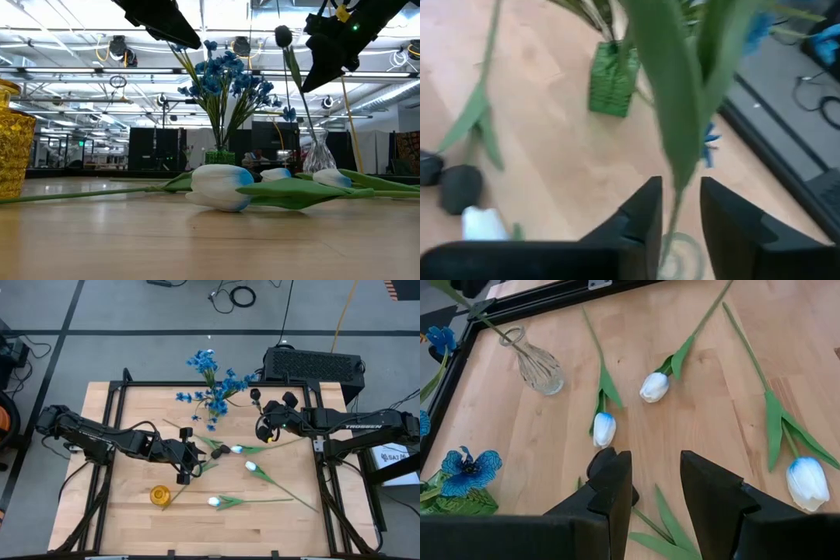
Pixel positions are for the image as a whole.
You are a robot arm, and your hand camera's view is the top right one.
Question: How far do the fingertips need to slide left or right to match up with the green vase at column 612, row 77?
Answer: 0.060 m left

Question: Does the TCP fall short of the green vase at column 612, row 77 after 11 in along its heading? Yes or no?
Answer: No

